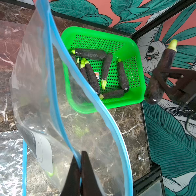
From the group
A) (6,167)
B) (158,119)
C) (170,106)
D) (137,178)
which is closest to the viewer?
(6,167)

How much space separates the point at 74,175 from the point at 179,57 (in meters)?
0.701

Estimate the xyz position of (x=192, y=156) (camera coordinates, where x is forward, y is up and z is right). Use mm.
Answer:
(580, -248, 420)

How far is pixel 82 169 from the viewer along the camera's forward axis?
7.3cm

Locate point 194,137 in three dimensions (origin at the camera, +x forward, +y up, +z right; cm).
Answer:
(57.0, -16.4, 42.1)

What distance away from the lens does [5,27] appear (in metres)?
0.305

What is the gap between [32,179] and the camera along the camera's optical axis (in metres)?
0.313

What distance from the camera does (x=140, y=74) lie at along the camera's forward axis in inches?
20.85

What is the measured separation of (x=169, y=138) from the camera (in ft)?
2.121

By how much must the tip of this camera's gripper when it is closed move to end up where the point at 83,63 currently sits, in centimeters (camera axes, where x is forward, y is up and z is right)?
(33.7, 17.9, -4.7)

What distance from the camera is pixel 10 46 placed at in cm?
30.8

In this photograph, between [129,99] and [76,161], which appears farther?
[129,99]

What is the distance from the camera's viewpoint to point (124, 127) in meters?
0.564

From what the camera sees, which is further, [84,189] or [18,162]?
[18,162]

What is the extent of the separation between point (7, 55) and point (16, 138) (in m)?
0.242

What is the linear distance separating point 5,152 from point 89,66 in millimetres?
384

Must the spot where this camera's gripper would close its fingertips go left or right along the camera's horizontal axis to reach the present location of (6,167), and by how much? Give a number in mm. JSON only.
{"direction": "left", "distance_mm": 241}

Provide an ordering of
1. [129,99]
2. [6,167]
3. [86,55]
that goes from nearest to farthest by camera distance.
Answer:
[6,167] < [86,55] < [129,99]

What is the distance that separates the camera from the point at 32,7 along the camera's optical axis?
0.361 metres

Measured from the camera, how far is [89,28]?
0.534 meters

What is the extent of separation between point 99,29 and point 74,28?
0.274 meters

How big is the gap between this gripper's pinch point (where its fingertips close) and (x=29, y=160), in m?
0.320

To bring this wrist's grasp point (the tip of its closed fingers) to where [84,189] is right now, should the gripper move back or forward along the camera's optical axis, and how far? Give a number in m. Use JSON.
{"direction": "back", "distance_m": 0.035}

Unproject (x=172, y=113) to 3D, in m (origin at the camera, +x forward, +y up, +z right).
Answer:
(0.628, -0.073, 0.371)

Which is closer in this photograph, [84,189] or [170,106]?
[84,189]

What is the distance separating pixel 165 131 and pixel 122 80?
36.5cm

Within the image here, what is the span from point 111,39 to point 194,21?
1.265ft
